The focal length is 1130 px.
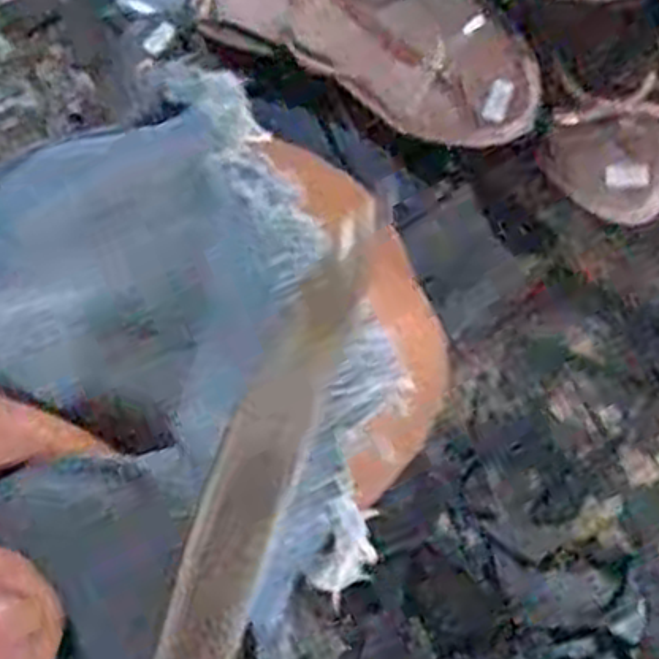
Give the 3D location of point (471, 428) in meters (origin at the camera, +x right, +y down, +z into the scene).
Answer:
(0.082, 0.057, 0.655)

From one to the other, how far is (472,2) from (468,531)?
0.302 metres

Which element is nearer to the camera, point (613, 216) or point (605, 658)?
point (605, 658)

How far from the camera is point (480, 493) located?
25.24 inches

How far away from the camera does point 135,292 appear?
254mm

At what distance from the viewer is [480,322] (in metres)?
0.685

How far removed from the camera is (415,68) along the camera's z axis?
659 mm

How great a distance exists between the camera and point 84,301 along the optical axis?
0.259 meters

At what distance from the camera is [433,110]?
67.1cm

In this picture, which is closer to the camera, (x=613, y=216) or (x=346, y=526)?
(x=346, y=526)

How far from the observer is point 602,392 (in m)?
0.667

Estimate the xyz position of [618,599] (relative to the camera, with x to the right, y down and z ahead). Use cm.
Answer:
(15.5, 14.5, 61.4)

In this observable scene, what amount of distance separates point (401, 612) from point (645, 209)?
0.894ft

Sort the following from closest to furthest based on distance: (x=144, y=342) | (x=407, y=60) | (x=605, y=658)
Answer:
1. (x=144, y=342)
2. (x=605, y=658)
3. (x=407, y=60)

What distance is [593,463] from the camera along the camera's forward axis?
65.0 cm

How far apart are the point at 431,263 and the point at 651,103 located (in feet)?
0.527

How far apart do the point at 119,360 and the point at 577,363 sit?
0.471 meters

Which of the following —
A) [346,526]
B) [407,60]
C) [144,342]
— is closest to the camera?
[144,342]

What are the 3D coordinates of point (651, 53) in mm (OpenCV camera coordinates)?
(186, -160, 644)

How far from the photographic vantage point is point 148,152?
10.79 inches

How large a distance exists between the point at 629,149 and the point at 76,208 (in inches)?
18.06

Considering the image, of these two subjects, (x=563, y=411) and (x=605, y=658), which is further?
(x=563, y=411)

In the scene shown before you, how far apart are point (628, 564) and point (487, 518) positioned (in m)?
0.080
